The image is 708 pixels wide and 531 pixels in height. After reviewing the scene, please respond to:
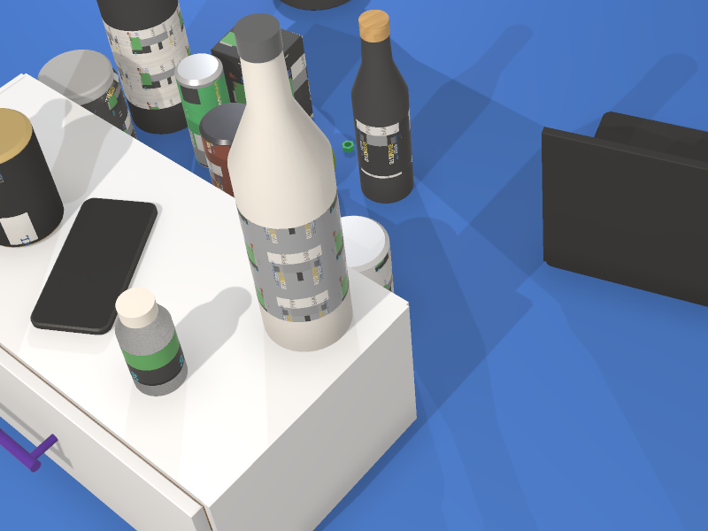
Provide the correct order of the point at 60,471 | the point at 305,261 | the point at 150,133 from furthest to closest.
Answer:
the point at 150,133 → the point at 60,471 → the point at 305,261

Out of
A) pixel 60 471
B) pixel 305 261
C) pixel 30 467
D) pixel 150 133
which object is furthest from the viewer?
pixel 150 133

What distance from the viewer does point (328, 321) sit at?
920 mm

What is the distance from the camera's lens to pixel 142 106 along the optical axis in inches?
53.31

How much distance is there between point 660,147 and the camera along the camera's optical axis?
1285mm

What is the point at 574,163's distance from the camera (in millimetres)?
1028

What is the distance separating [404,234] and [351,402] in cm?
32.6

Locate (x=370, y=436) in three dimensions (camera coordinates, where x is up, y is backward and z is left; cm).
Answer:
(-15.3, -102.6, -1.5)

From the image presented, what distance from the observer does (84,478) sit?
3.402 feet

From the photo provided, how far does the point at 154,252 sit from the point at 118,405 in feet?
0.535

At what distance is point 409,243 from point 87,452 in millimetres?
435

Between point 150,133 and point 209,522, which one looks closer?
point 209,522

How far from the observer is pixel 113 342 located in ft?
3.160

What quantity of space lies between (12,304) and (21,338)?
0.133ft

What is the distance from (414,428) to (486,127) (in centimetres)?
42.2

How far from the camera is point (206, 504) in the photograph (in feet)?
2.807

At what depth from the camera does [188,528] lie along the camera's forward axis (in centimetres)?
89.0

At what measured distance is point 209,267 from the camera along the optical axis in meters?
1.009

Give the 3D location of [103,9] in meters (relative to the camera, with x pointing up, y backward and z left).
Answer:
(0.282, -1.261, 0.276)

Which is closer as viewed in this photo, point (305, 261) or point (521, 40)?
point (305, 261)

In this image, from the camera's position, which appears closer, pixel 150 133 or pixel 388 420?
pixel 388 420

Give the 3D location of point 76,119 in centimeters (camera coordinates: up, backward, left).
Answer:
(14.7, -115.3, 27.9)

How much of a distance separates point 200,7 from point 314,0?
161 millimetres
